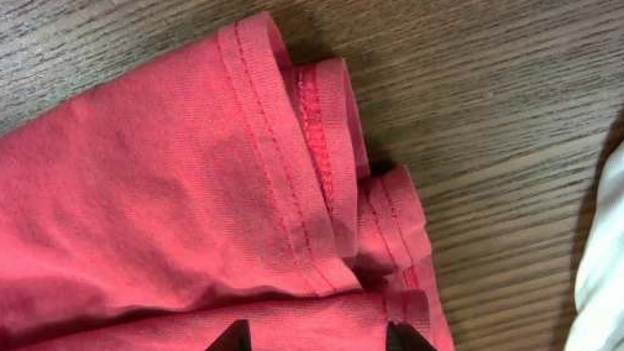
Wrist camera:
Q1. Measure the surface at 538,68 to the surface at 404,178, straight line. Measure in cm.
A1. 5.5cm.

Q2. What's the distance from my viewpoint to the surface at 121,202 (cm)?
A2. 13.1cm.

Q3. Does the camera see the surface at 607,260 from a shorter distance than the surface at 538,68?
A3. No.

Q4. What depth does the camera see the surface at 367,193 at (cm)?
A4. 13.0cm.

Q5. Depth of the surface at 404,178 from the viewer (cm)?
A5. 12.9cm.

